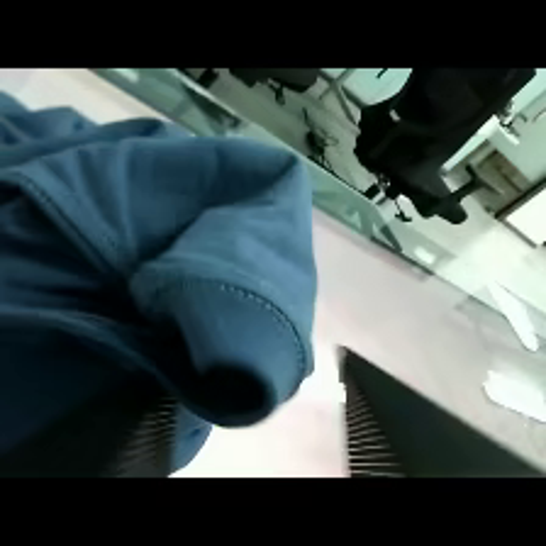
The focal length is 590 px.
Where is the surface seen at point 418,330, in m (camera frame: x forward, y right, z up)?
(0.504, 0.141, -0.041)

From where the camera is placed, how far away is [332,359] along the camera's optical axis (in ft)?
1.260

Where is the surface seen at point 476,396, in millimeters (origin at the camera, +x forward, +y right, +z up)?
(497, 189, -97)

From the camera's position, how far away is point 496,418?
0.492 meters

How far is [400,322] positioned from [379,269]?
0.208 feet

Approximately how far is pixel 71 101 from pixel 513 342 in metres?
0.522

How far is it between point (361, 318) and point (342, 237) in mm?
102

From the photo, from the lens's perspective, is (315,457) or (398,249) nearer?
(315,457)

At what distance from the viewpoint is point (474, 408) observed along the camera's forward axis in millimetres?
477

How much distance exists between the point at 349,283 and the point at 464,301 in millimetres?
222

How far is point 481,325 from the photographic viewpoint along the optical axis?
2.028 ft

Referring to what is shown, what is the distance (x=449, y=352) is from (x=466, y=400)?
5.5 centimetres

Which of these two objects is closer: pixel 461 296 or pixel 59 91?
pixel 59 91

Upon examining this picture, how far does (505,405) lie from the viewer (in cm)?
52.3

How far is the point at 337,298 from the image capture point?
44.4 centimetres

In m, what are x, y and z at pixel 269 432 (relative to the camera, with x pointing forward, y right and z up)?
(0.298, 0.008, -0.076)

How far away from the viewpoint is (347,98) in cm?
343.5

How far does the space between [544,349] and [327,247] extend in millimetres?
382

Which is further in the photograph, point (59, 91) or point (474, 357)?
point (474, 357)

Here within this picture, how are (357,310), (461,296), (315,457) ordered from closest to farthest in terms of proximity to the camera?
(315,457), (357,310), (461,296)

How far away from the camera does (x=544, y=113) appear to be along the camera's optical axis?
3368 millimetres

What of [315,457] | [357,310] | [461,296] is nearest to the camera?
[315,457]

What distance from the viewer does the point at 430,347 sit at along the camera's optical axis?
1.638ft
